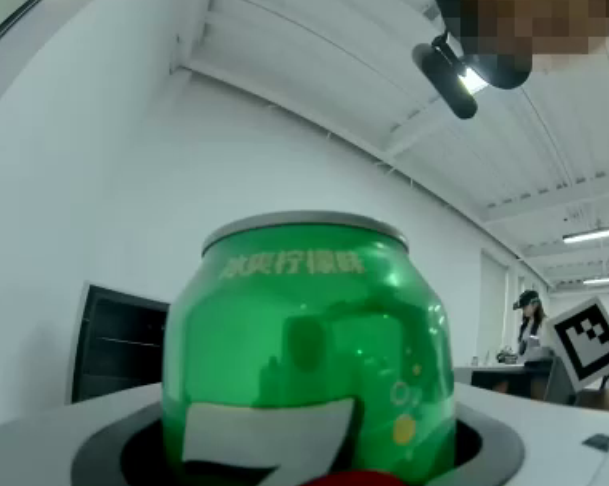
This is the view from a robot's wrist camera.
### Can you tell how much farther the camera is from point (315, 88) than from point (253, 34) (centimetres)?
about 40 cm

